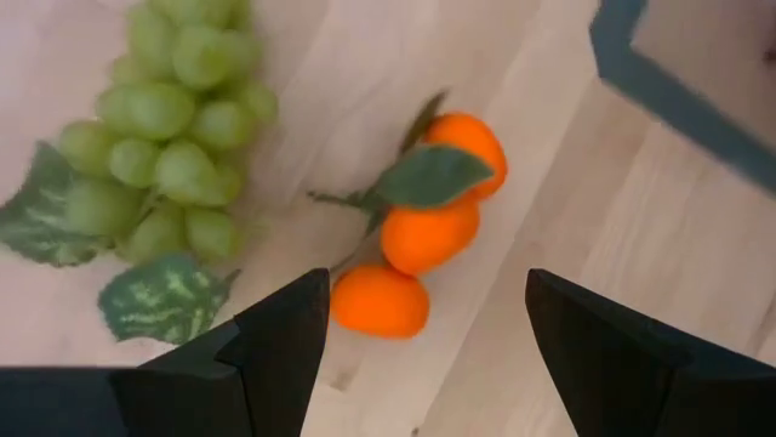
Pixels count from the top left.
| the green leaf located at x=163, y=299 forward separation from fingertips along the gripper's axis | 2.6 cm |
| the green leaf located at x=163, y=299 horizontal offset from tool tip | 9.3 cm to the left |
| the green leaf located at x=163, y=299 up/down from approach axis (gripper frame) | 1.9 cm down |
